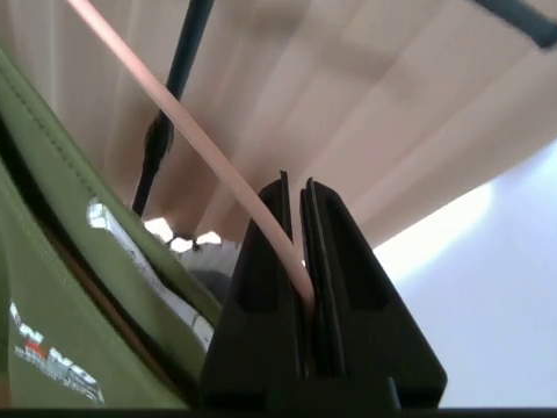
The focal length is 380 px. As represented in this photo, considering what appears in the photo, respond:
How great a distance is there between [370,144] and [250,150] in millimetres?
296

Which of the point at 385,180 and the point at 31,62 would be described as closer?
the point at 31,62

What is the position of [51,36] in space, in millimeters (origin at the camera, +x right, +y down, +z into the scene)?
(-382, -291, 619)

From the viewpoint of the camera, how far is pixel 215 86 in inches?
30.17

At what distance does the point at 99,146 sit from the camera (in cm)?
89.4

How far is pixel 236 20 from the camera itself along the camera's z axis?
631 mm

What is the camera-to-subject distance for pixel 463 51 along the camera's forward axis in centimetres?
70.1

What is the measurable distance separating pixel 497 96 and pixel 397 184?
316 millimetres

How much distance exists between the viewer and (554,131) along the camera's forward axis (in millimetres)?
792

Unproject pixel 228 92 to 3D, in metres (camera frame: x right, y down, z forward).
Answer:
(-0.106, -0.243, 0.784)

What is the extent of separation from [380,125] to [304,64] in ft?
0.772

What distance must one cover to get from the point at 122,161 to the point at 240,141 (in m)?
0.314

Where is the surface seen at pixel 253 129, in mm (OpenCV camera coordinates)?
(-60, -188, 895)

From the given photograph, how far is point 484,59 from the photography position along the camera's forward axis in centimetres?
69.3

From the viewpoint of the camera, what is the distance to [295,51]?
70.4 cm

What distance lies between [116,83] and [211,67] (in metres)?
0.187

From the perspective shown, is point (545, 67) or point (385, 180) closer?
point (545, 67)

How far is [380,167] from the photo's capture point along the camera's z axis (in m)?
0.957

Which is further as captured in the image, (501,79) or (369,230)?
(369,230)

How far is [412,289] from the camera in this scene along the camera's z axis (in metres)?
1.044

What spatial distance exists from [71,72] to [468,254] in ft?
3.134
